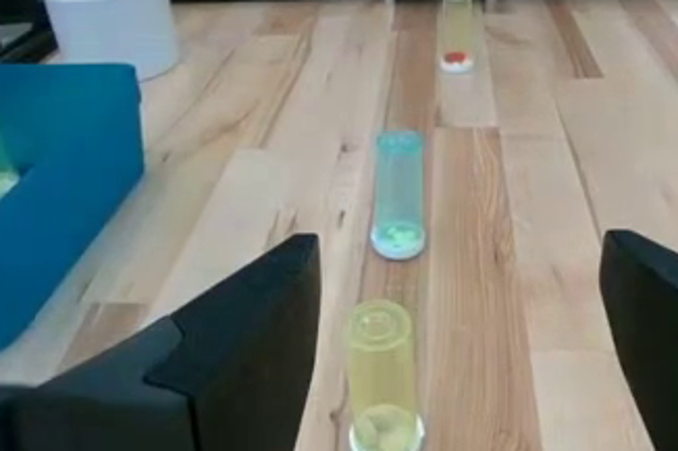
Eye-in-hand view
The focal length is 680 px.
If the hand keeps moving straight where it points, how far until the fingertips are level with the pale yellow bottle near [381, 364]?
A: 65.3 centimetres B: 17.0 centimetres C: 33.3 centimetres D: 8.7 centimetres

D

For alignment with the pale yellow bottle near [381, 364], how should the TCP move sideways and vertically in the tool frame?
A: 1.9 centimetres to the left and 8.7 centimetres down B: 1.9 centimetres to the left and 8.7 centimetres up

A

